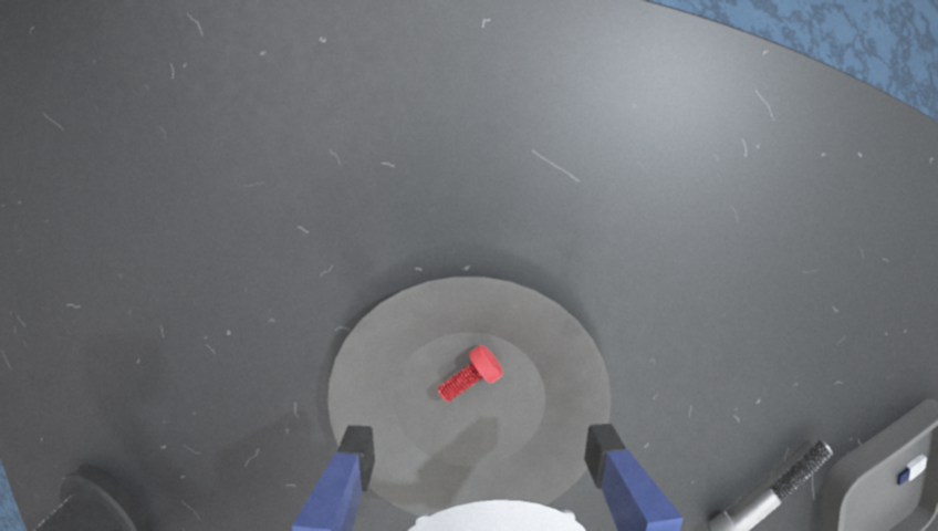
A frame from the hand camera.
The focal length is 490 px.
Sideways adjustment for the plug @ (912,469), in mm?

Right: 371 millimetres.

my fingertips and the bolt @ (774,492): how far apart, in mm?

227 millimetres.

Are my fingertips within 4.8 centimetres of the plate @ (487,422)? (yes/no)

No.

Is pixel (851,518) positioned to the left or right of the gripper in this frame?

Right.

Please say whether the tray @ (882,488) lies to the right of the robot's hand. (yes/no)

Yes.

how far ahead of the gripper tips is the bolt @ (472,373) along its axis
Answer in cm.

6.2 centimetres.

